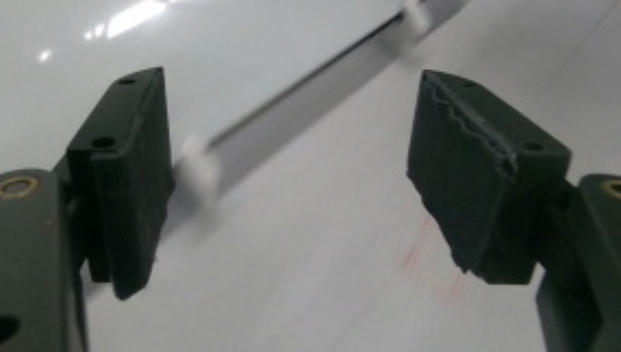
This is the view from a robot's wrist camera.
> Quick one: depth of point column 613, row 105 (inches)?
Its depth is about 12.5 inches.
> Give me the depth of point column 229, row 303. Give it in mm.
Its depth is about 198 millimetres.
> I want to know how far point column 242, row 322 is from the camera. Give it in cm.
Depth: 19.4 centimetres.
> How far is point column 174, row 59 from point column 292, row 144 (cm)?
Straight line: 8.2 centimetres.
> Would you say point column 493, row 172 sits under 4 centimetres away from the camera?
no
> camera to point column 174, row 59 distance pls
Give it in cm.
I'd estimate 19.8 centimetres.
